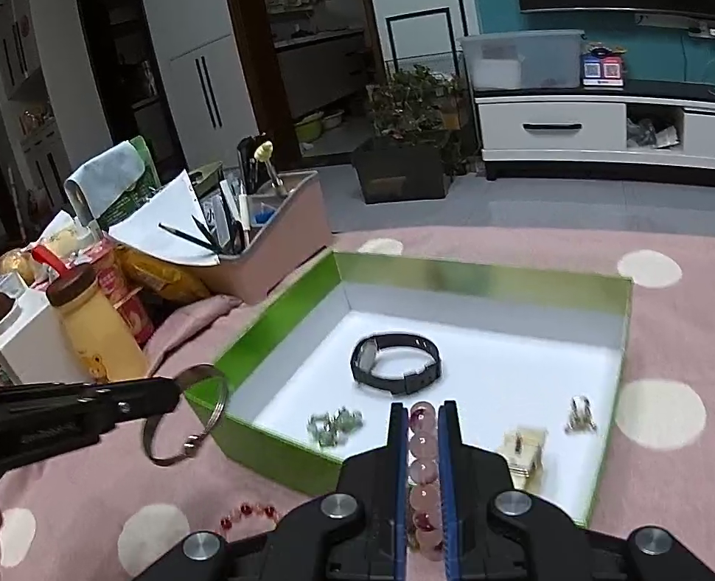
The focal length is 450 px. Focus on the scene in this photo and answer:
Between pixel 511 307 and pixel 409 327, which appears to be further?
pixel 409 327

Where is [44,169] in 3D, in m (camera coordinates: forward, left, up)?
(3.240, 2.835, 1.058)

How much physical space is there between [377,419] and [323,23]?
423.1cm

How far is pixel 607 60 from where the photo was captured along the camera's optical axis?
141.3cm

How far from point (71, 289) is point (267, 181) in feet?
1.047

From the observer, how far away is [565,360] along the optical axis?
1.098 feet

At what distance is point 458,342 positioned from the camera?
39.0 centimetres

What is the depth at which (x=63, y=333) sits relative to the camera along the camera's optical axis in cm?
44.7

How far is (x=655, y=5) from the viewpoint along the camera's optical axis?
1.280 m

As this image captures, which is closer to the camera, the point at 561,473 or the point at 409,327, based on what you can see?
the point at 561,473

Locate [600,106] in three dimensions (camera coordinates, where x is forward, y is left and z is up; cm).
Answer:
(143.8, -89.3, 71.0)

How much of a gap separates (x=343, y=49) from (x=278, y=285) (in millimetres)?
3487

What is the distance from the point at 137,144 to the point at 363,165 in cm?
129.9

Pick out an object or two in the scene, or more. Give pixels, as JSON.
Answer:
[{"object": "pink bead bracelet", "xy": [424, 478]}]

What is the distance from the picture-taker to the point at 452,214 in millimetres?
1674

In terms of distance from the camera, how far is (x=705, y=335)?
306mm

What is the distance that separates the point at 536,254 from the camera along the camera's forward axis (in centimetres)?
47.5

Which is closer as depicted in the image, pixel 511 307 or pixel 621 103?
pixel 511 307
